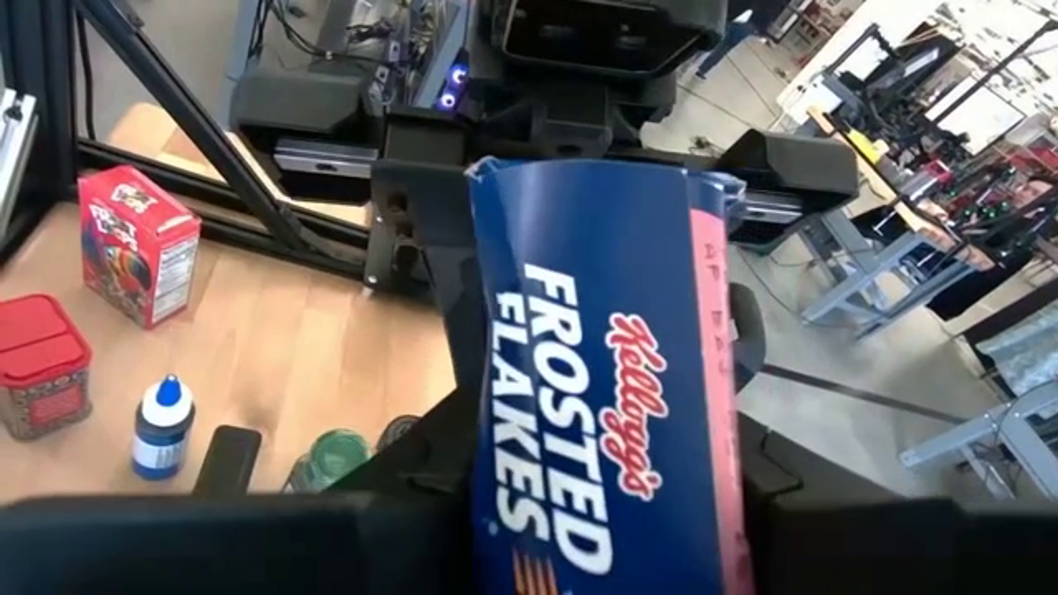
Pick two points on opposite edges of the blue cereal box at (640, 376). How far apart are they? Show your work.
Actual span ≈ 3.0 cm
Edge pixels: (485, 378), (733, 375)
Span in pixels = √((733 - 485)² + (378 - 375)²) = 248 px
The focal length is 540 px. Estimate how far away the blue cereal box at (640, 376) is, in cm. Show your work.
Depth = focal length × actual span / span in pixels = 540 × 3.0 / 248 = 6.5 cm
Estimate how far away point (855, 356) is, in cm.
338.8
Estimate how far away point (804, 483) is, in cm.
6.1
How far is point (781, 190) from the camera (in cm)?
16.3
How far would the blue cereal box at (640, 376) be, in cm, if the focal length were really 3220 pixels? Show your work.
Depth = focal length × actual span / span in pixels = 3220 × 3.0 / 248 = 39.0 cm
